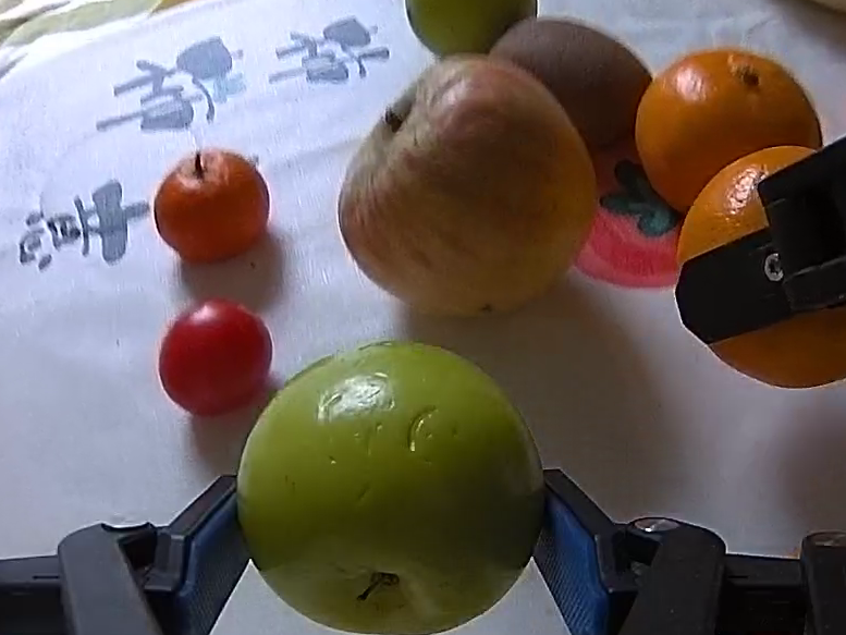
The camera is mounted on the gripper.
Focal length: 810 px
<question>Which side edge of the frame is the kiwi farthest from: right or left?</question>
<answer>left</answer>
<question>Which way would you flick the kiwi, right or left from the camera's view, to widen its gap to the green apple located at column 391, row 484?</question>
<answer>right</answer>
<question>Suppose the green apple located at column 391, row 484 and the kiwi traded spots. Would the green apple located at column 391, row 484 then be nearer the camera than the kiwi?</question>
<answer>no</answer>
